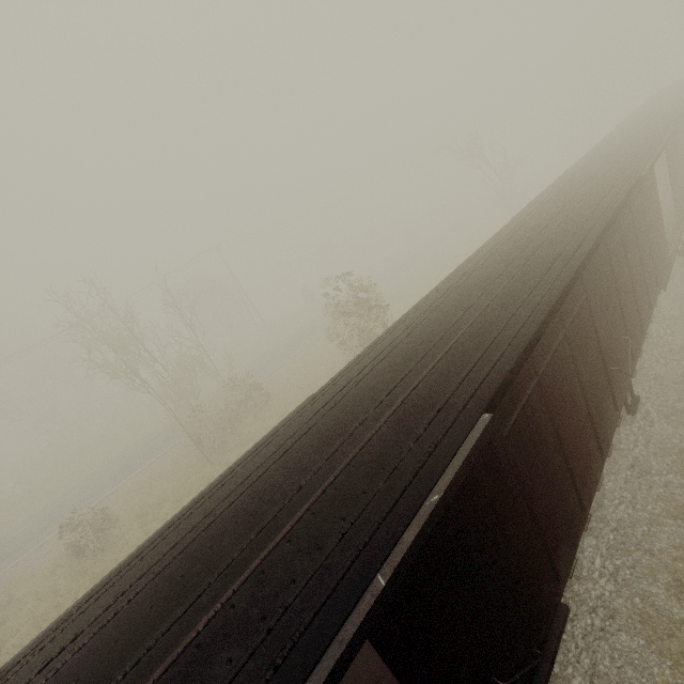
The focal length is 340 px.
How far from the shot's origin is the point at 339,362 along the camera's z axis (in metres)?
22.3

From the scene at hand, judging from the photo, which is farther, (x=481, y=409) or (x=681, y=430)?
(x=681, y=430)

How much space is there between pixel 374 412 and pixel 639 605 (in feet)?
18.7

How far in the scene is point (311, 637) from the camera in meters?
2.59

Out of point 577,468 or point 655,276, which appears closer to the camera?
point 577,468

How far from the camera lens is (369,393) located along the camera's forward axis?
5.09m

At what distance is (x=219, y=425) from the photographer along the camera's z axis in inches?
720

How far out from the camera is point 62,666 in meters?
3.20

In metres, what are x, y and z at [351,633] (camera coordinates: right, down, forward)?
(0.07, 2.15, 2.53)

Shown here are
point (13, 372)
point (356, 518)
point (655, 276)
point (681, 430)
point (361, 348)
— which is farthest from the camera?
point (13, 372)

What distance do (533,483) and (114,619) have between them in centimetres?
519

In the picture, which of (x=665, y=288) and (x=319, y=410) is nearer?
(x=319, y=410)

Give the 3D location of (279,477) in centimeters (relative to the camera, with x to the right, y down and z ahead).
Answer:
(-78, 168, 425)

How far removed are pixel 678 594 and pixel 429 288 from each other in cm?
2288

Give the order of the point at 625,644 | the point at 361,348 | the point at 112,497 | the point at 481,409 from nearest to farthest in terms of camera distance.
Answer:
the point at 481,409 < the point at 625,644 < the point at 361,348 < the point at 112,497

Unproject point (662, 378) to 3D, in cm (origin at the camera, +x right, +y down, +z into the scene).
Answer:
(876, 101, 936)

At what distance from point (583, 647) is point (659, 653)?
99 centimetres

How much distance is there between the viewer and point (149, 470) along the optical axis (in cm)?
2173

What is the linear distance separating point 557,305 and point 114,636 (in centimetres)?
690
